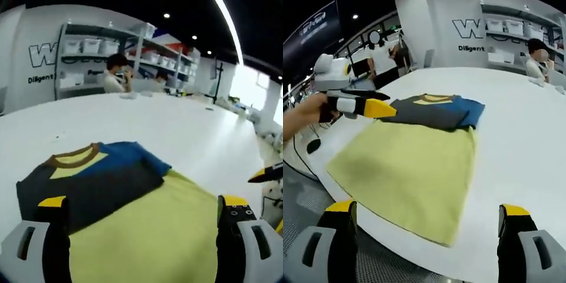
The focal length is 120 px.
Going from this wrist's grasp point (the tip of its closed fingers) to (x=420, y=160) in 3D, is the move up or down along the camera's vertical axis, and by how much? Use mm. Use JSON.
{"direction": "up", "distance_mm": 25}

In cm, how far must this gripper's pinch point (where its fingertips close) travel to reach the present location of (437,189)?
6.9

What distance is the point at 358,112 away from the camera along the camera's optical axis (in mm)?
166

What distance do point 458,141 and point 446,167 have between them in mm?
71

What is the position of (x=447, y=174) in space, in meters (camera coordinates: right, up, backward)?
(0.041, -0.058, -0.208)

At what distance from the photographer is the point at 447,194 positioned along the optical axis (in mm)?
182

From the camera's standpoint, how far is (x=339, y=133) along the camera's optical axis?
1.405 feet

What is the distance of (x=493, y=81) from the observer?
55.1 cm

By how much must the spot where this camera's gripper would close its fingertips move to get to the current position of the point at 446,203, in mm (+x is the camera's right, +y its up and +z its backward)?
(21, -33, -46)

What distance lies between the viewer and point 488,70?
76.6 cm

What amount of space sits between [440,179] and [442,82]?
554 mm

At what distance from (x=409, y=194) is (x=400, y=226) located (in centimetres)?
5.7

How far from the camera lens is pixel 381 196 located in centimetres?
19.8

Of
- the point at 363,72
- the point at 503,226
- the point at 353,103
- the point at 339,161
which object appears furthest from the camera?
the point at 363,72

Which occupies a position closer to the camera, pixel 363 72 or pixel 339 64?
pixel 339 64

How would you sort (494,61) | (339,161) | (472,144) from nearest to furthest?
(472,144)
(339,161)
(494,61)

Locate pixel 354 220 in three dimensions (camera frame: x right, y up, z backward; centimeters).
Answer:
(-5.8, -6.5, -7.6)

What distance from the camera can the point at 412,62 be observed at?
2.234 meters

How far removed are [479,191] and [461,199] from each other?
33mm

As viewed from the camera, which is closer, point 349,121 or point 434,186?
point 434,186

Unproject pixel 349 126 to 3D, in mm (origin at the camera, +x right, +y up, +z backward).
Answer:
(-314, 67, -452)

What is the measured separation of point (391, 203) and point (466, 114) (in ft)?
0.924

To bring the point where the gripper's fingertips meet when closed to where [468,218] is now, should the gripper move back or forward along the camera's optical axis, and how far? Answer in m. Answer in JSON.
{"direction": "forward", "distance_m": 0.020}

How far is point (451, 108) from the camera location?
36.2 cm

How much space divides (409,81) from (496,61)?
162.7 cm

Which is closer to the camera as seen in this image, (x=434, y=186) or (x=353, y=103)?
(x=353, y=103)

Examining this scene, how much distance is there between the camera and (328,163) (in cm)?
30.1
